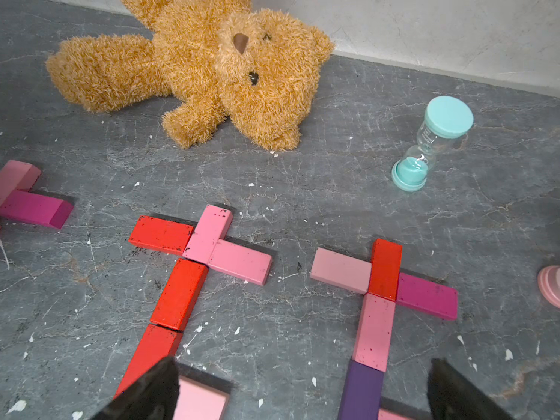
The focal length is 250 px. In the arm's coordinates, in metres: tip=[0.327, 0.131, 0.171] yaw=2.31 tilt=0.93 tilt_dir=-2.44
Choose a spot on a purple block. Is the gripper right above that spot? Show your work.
Purple block: pixel (359, 405)
Going straight down, the gripper lands at: (298, 365)
Error right in the image ~ 0.052 m
Error up in the image ~ -0.028 m
Image right, in the arm's axes = (cos(yaw), sin(yaw)) = (cos(2.31), sin(2.31)) = (-0.674, 0.739)
Image up, in the arm's axes = (-sin(yaw), cos(yaw)) = (-0.739, -0.674)
Move = error right * image right + error up * image up = 0.052 * (-0.674, 0.739) + (-0.028) * (-0.739, -0.674) = (-0.014, 0.057) m
Target = tip + move = (0.327, 0.131) + (-0.014, 0.057) = (0.313, 0.188) m
Distance to move = sqrt((-0.014)**2 + 0.057**2) = 0.059 m
Lined up (within 0.02 m)? 0.059 >= 0.02, so no
